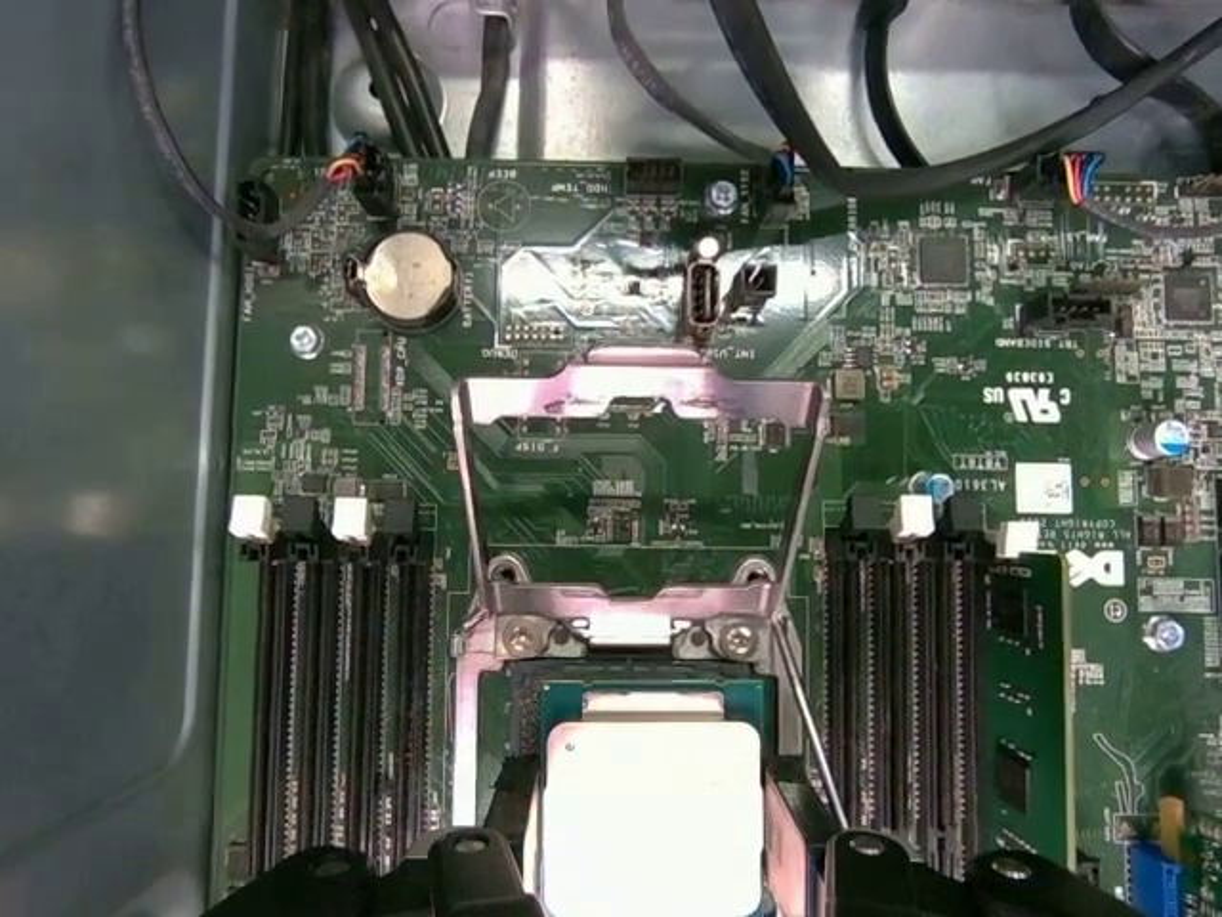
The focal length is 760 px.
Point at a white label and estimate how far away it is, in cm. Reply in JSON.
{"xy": [1041, 482], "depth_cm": 17.3}
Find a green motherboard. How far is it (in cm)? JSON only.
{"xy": [999, 344], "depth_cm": 17.5}
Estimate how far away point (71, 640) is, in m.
0.123
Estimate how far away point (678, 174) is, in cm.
17.5
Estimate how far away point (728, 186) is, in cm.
17.6
